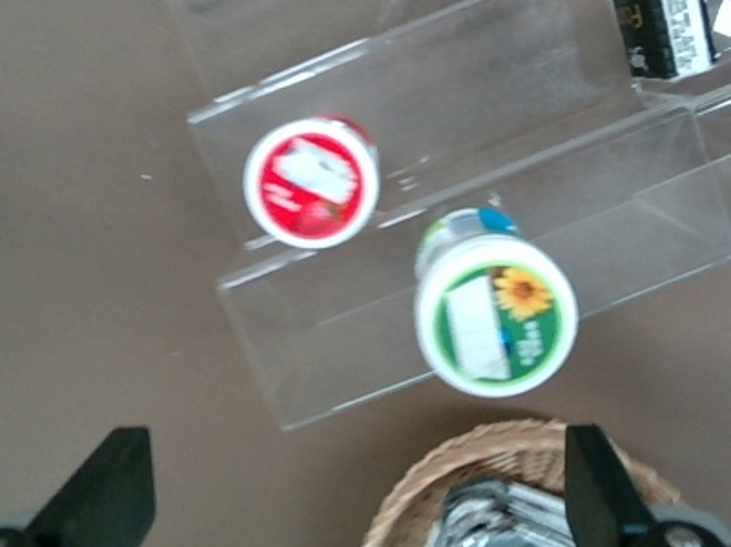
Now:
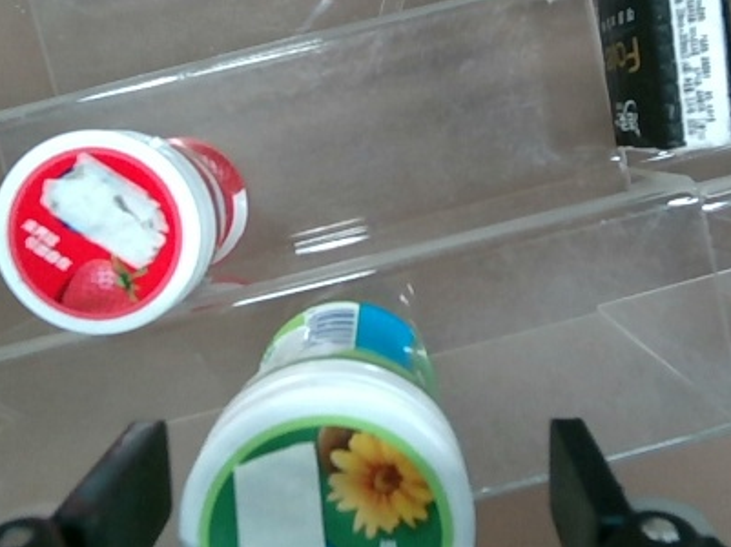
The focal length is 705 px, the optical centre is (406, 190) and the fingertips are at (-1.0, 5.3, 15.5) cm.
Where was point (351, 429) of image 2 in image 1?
[503, 266]
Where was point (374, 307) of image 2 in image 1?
[485, 209]
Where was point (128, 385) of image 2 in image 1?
[335, 280]
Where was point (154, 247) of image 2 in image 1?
[348, 189]
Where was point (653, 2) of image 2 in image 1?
out of view
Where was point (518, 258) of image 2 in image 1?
[573, 165]
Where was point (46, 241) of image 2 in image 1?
[283, 195]
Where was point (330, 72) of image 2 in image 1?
[421, 51]
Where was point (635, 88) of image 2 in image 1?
[640, 38]
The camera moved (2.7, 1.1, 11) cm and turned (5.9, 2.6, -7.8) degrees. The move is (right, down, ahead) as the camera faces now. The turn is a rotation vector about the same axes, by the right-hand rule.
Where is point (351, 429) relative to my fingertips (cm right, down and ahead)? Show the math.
Match in image 1: (503, 266)
Lens distortion: small
With the camera's turn undone = (503, 266) rotated by (-5.9, -2.6, 7.8) degrees = (456, 350)
Parallax in x = 456 - 351 = 105 px
Pixels from centre = 456 - 406 = 50 px
Depth = (focal length * move right - pixels from centre * move ahead) / parallax = (705 * 2.7 - 50 * 11) / 105 = (1903.5 - 550) / 105 = 1353.5 / 105 = 12.9 cm
Right of the camera = (x - centre x) * depth / focal length = (351 - 406) * 12.9 / 705 = -1.0 cm
Down from the camera = (y - centre y) * depth / focal length = (429 - 190) * 12.9 / 705 = 4.4 cm
From the fingertips = (right, down, depth) - fingertips = (-1.0, 4.4, 12.9) - (-1.0, 5.3, 15.5) = (0.0, -0.9, -2.6) cm
If I closed now, would that point be between the fingertips? maybe
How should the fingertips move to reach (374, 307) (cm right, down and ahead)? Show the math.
Match in image 1: (485, 209)
Lens distortion: small
With the camera's turn undone = (485, 209) rotated by (-5.9, -2.6, 7.8) degrees = (445, 290)
Parallax in x = 445 - 374 = 71 px
Pixels from centre = 445 - 406 = 39 px
Depth = (focal length * move right - pixels from centre * move ahead) / parallax = (705 * 2.7 - 39 * 11) / 71 = (1903.5 - 429) / 71 = 1474.5 / 71 = 20.8 cm
Right of the camera = (x - centre x) * depth / focal length = (374 - 406) * 20.8 / 705 = -0.9 cm
Down from the camera = (y - centre y) * depth / focal length = (307 - 190) * 20.8 / 705 = 3.5 cm
From the fingertips = (right, down, depth) - fingertips = (-0.9, 3.5, 20.8) - (-1.0, 5.3, 15.5) = (0.1, -1.8, 5.3) cm
If I closed now, would that point be between the fingertips? no
